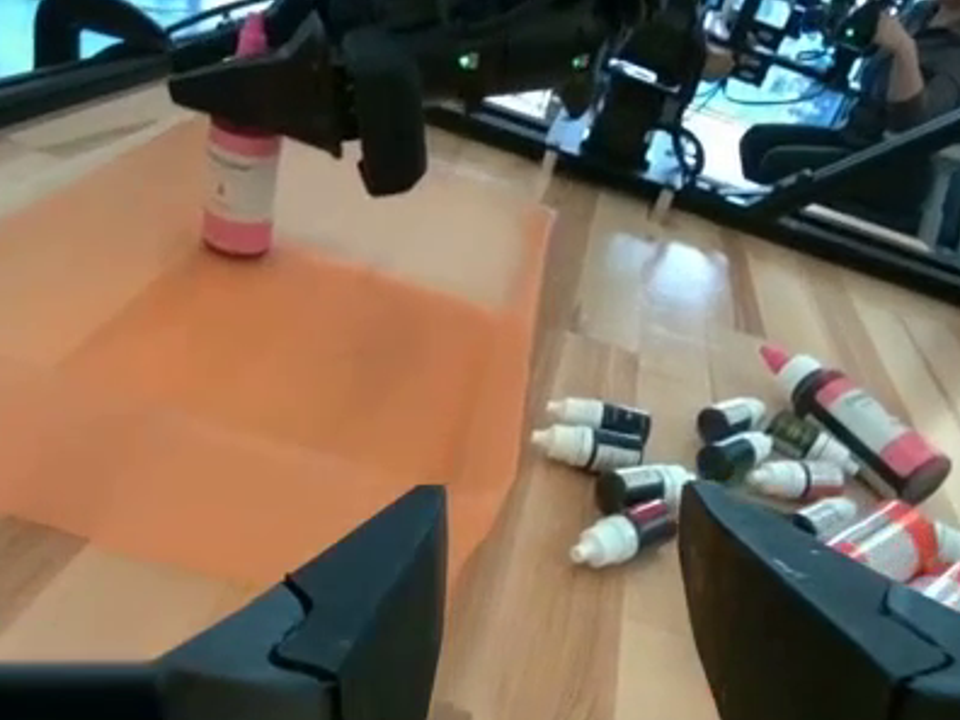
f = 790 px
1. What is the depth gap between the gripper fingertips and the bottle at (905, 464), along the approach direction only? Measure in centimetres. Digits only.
24.8
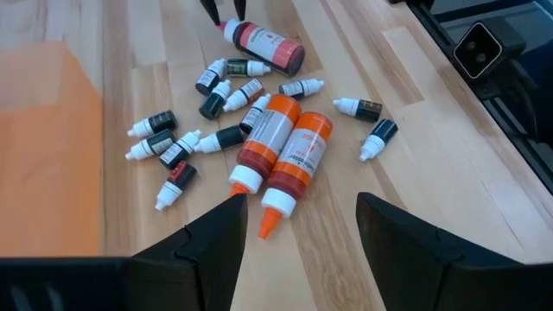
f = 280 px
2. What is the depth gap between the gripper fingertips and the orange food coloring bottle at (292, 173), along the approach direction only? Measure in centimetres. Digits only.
11.8
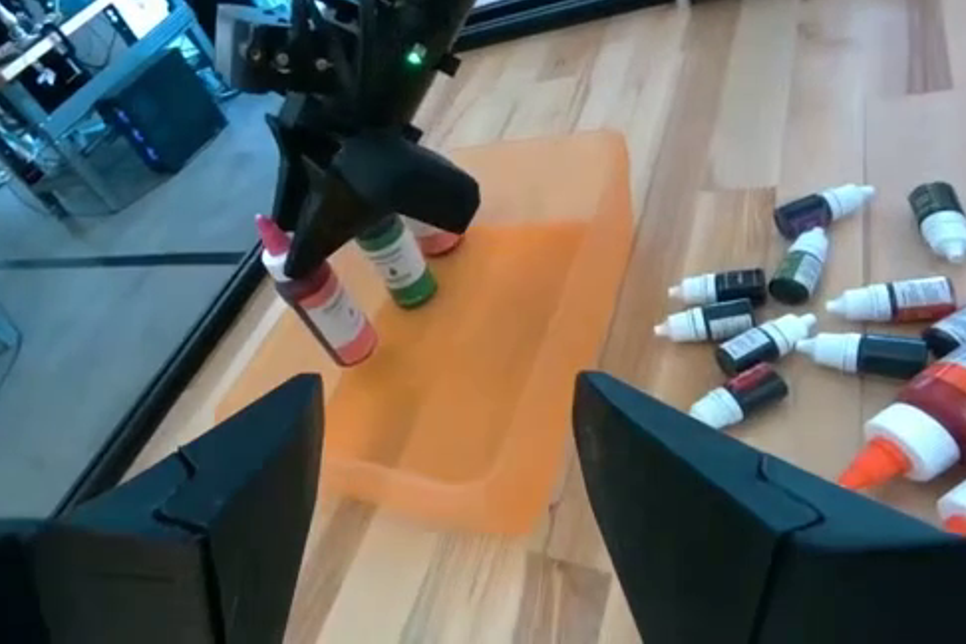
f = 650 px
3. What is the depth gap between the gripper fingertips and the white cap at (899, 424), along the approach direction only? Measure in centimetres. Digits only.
11.7
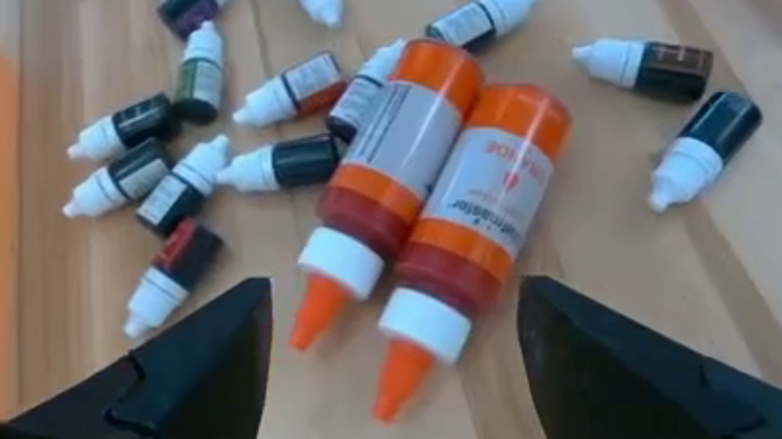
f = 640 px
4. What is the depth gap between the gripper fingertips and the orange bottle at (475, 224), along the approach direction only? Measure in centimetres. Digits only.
8.8
